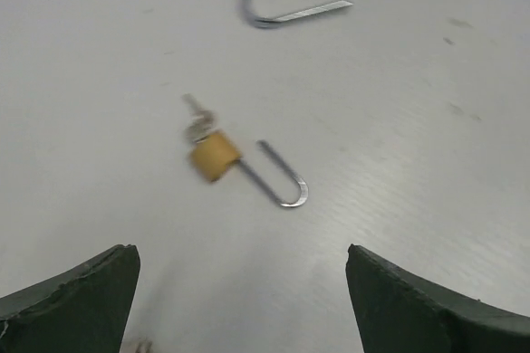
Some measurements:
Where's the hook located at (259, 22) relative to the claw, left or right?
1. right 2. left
1
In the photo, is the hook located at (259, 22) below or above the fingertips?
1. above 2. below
1
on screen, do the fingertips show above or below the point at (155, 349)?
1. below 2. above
2
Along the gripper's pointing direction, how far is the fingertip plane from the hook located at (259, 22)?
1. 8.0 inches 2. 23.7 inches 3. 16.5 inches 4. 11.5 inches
1
